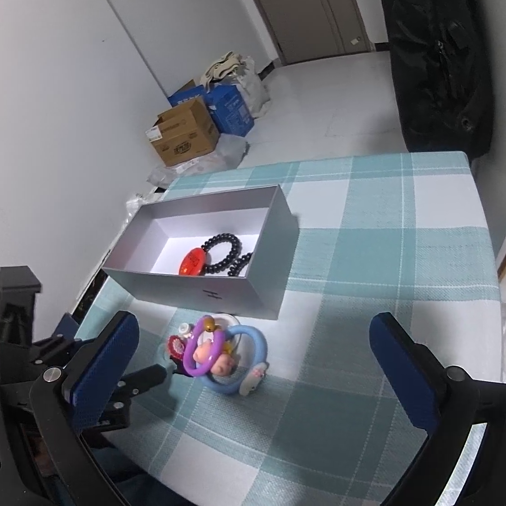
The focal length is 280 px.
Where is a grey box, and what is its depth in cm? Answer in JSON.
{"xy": [144, 261], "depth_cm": 32.0}
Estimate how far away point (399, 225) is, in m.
0.23
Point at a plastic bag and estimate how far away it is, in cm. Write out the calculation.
Pixel: (231, 148)
Opposite edges: (149, 174), (247, 146)
Apparent size = sqrt((247 - 149)^2 + (174 - 146)^2) = 102 px
Physical size ≈ 49.5 cm
Depth = focal length * physical size / apparent size = 280 * 49.5 / 102 = 135.9 cm
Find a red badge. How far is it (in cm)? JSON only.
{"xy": [194, 261], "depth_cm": 28.9}
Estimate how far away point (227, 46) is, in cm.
169.9
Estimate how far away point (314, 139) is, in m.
1.20
